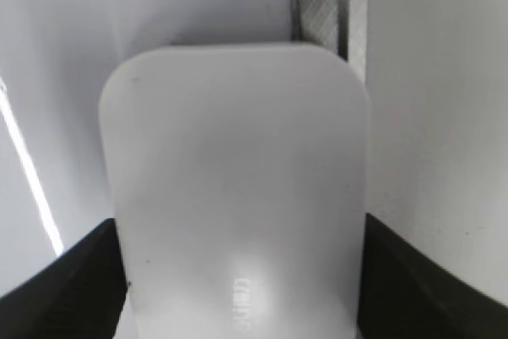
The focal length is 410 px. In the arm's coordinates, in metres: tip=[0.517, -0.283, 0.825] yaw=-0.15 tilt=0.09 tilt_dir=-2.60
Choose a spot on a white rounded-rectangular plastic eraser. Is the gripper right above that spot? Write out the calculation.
White rounded-rectangular plastic eraser: at (234, 214)
Going straight down, the gripper lands at: (235, 243)
Offset right in the picture ≈ 0.000 m
Offset up in the picture ≈ 0.020 m
Picture right, in the arm's axes = (cos(yaw), sin(yaw)) = (cos(-0.15), sin(-0.15)) = (0.989, -0.149)
Picture up, in the arm's axes = (-sin(yaw), cos(yaw)) = (0.149, 0.989)
Move = offset right * picture right + offset up * picture up = 0.000 * (0.989, -0.149) + 0.020 * (0.149, 0.989) = (0.003, 0.020) m
New position = tip + move = (0.517, -0.283) + (0.003, 0.020) = (0.520, -0.263) m
Distance to move = sqrt(0.003^2 + 0.020^2) = 0.02022 m
Lined up (within 0.02 m)? 0.02022 >= 0.02, so no
